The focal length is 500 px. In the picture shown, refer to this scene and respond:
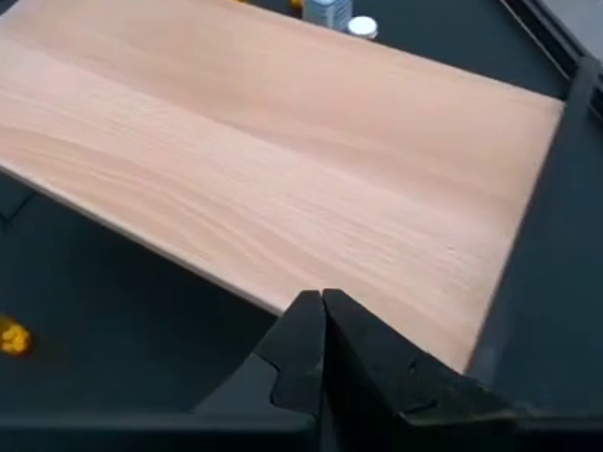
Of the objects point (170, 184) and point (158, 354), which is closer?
point (170, 184)

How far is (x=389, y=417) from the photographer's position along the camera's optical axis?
0.203ft

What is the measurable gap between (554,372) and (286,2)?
1.568ft

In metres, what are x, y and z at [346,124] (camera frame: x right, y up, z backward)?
(0.026, 0.062, -0.305)

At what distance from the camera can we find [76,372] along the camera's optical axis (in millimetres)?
378

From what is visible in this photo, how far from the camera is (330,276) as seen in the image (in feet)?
0.84

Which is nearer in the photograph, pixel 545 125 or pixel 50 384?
pixel 545 125

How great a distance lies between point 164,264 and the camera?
1.392 ft

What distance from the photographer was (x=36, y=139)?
1.006ft

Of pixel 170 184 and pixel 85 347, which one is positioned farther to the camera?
pixel 85 347

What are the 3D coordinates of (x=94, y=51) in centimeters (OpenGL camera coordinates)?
(-14.7, 12.4, -34.5)

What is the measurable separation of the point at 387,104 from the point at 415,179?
0.191ft

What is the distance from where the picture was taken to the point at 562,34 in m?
0.53

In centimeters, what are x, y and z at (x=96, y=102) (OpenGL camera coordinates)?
(-13.6, 8.1, -32.1)

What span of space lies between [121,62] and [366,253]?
218 mm

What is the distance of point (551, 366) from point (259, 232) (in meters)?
0.25

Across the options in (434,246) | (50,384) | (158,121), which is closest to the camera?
(434,246)

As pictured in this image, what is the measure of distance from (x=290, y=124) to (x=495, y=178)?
4.79 inches

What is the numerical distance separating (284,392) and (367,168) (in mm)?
235

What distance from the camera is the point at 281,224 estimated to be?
0.27 metres

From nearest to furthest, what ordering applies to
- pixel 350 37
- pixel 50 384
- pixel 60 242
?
pixel 350 37 < pixel 50 384 < pixel 60 242

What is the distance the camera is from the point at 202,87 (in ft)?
1.06

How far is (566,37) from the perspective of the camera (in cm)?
52.3
